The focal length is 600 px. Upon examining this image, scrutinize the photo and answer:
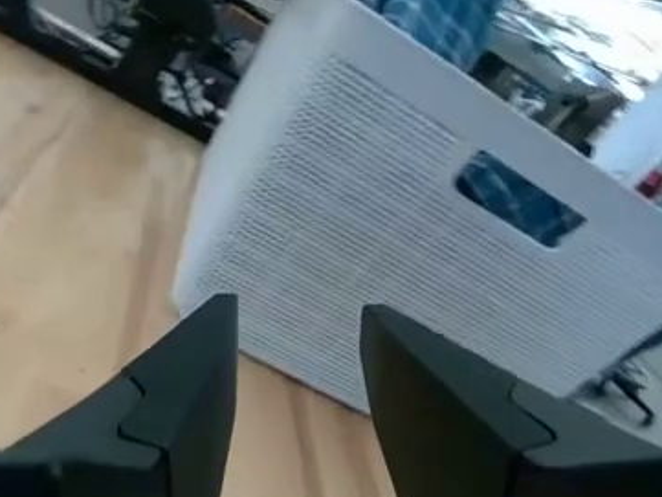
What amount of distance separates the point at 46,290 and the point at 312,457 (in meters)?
0.18

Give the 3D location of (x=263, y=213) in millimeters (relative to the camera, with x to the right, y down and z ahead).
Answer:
(-40, -20, 341)

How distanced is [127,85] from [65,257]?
35.4 centimetres

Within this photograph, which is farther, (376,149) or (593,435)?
(376,149)

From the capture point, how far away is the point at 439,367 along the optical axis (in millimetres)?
83

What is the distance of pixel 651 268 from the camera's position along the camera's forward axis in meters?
0.38

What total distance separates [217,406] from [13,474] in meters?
0.06

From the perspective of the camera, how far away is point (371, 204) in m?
0.34

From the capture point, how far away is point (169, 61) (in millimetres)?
651

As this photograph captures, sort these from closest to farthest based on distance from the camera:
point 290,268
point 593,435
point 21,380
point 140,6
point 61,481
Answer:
point 61,481
point 593,435
point 21,380
point 290,268
point 140,6

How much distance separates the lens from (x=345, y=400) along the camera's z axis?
420 mm

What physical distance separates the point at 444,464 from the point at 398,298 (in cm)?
30.0

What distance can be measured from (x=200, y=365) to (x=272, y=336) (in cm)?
31.1

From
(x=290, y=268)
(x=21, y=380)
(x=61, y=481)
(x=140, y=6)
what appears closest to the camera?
(x=61, y=481)

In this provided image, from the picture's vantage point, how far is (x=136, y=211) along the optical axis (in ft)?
1.51

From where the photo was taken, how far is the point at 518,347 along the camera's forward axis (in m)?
0.40

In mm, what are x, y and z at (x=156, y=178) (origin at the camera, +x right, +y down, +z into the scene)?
(-161, -64, 534)

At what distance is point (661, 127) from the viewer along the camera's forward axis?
4.21 meters

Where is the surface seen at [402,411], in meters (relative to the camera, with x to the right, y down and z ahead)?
(0.010, 0.024, 0.091)

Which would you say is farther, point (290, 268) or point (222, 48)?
point (222, 48)

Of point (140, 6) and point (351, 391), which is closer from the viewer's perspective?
point (351, 391)

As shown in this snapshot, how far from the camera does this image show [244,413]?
0.35 metres

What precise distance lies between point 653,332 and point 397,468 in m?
0.36
